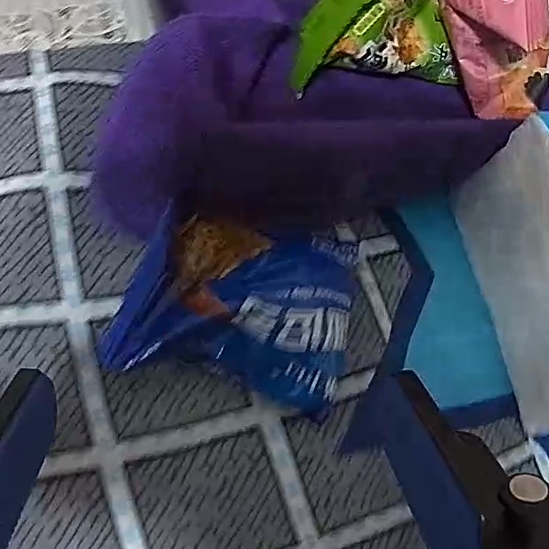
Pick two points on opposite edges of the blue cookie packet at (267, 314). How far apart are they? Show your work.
Actual span ~ 5.7 cm
Opposite edges: (130, 282), (347, 333)
Span in the image = sqrt((347 - 130)**2 + (333 - 282)**2) = 223 px
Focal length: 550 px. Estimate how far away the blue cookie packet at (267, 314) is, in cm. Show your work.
Depth = focal length * actual span / span in the image = 550 * 5.7 / 223 = 14.1 cm
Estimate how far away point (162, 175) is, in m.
0.141
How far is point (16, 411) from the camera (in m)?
0.093
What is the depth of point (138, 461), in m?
0.128
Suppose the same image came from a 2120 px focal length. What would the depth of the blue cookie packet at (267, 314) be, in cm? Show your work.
Depth = focal length * actual span / span in the image = 2120 * 5.7 / 223 = 54.2 cm
